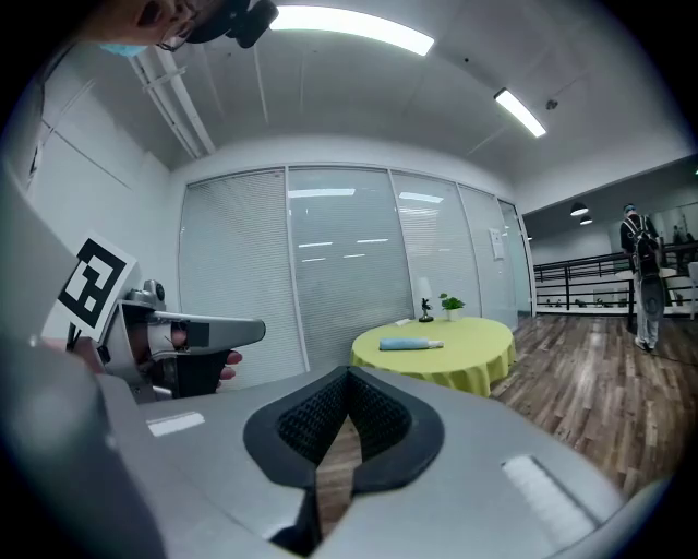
From the camera, how far is the surface at (277,166) in metres? No need to be exact. Leave out the unit.
1.4
does the surface at (387,135) sit closer to the lens than the surface at (217,294) does
no
How far is the surface at (356,308) from where the picture was taken in metres? No need to be exact. Leave out the unit.
1.5
Report the depth value at the surface at (459,169). Answer in metres. No need to be exact. Leave out the unit.
2.0
The surface at (217,294) is how far from the surface at (457,229) in metres? No need to be exact. Leave out the unit.
2.7
